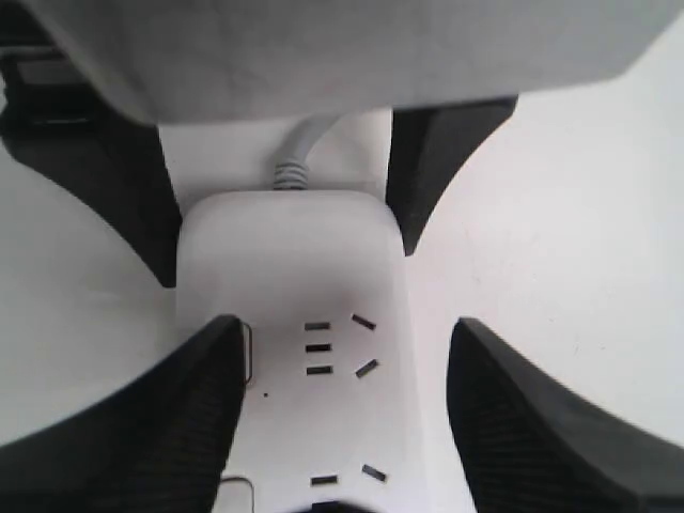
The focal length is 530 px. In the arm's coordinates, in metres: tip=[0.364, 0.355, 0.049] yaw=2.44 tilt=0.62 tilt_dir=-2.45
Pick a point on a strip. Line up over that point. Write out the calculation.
Strip: pixel (322, 278)
Spot straight below the gripper: (329, 378)
Error right in the picture ≈ -0.003 m
Error up in the picture ≈ 0.029 m
Picture right, in the arm's axes = (cos(yaw), sin(yaw)) = (cos(2.44), sin(2.44)) = (-0.764, 0.645)
Picture up, in the arm's axes = (-sin(yaw), cos(yaw)) = (-0.645, -0.764)
Move = error right × picture right + error up × picture up = -0.003 × (-0.764, 0.645) + 0.029 × (-0.645, -0.764) = (-0.016, -0.024) m
New position = tip + move = (0.364, 0.355) + (-0.016, -0.024) = (0.348, 0.331) m
Length of the move = √((-0.016)² + (-0.024)²) = 0.029 m
Lined up to begin with (within 0.02 m)? 0.029 ≥ 0.02, so no
